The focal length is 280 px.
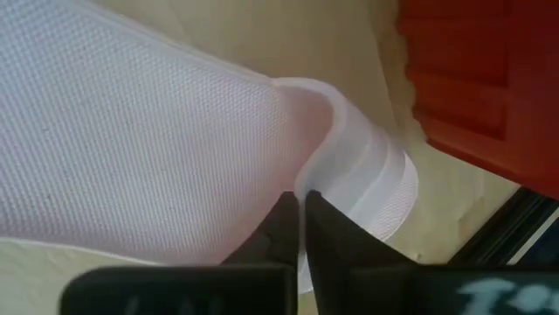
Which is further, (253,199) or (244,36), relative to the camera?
(253,199)

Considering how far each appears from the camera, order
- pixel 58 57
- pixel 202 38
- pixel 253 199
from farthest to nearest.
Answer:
pixel 253 199
pixel 202 38
pixel 58 57

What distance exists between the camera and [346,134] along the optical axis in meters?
0.134

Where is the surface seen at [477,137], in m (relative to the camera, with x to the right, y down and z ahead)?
(0.120, -0.012, 0.170)

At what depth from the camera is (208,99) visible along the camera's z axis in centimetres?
12.7

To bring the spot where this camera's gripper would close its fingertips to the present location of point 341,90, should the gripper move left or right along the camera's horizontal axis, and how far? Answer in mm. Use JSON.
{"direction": "right", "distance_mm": 26}

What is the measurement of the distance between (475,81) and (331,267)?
0.446ft

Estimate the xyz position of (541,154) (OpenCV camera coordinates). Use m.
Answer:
(0.132, -0.001, 0.140)

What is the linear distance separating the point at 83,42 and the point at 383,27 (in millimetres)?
152

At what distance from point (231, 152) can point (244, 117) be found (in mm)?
19

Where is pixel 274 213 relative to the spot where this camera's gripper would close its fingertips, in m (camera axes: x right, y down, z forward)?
(-0.012, -0.002, -0.028)

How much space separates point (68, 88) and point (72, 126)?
14 mm

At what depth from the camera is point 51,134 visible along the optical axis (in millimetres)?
103

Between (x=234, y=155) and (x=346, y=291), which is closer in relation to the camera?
(x=346, y=291)

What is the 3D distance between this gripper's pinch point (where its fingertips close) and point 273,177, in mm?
44

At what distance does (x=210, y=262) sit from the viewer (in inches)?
6.05

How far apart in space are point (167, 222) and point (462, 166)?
0.855 ft

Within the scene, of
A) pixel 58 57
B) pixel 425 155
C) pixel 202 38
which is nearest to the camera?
pixel 58 57

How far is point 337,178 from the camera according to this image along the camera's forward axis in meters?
0.134

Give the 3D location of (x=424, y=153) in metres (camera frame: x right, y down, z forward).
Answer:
(0.117, -0.003, 0.228)

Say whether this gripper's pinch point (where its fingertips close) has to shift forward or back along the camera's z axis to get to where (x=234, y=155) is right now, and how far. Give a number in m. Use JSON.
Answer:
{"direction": "forward", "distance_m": 0.032}

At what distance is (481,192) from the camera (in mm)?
302

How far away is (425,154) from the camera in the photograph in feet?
0.754

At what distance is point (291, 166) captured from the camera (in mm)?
150

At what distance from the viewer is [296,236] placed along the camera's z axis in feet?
0.232

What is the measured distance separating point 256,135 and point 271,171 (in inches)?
0.82

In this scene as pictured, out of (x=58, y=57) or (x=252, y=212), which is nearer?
(x=58, y=57)
